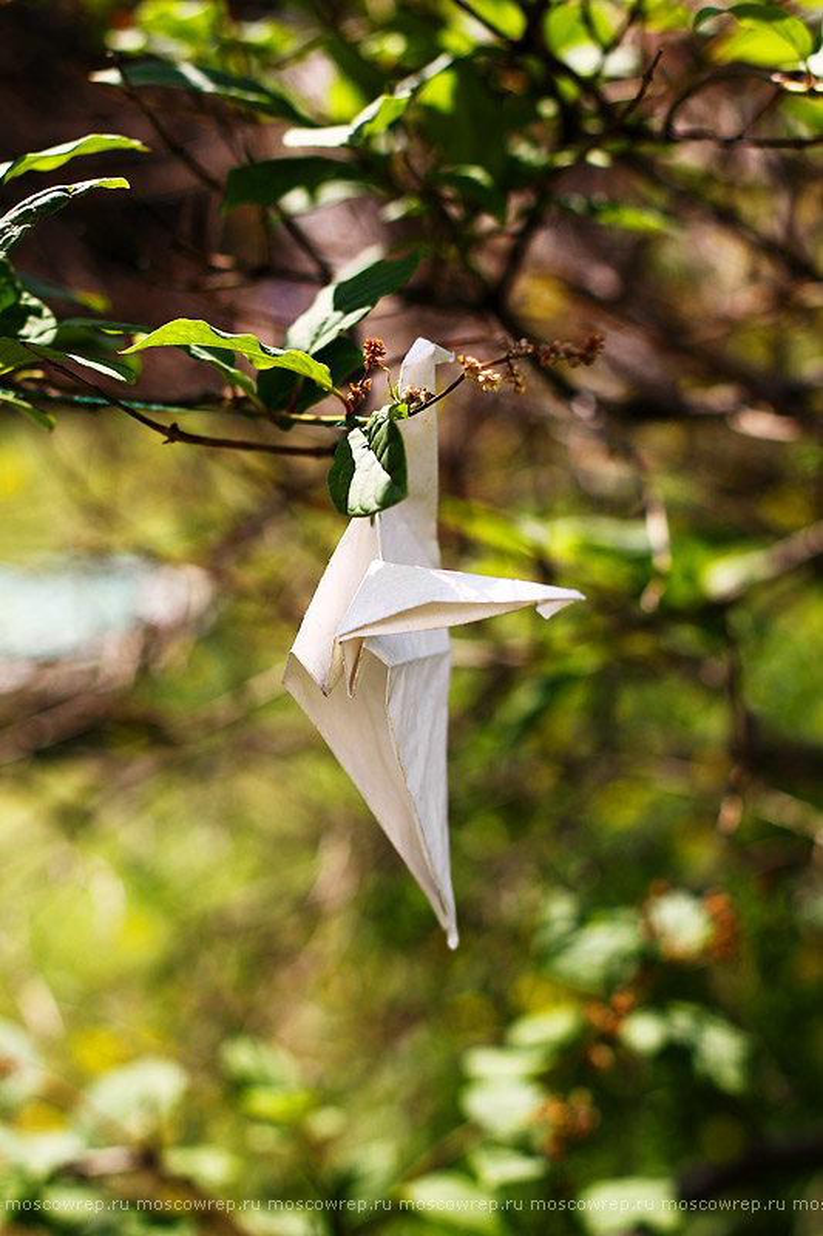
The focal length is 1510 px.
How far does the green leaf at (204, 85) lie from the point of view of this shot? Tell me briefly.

The camera is 423 millimeters from the green leaf at (204, 85).

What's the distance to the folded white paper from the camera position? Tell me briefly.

316 millimeters or so.

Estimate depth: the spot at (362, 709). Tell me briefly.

325 millimeters.

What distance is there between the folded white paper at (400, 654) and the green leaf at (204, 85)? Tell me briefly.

They're about 197 millimeters apart.

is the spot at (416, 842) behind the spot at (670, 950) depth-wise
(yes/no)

no

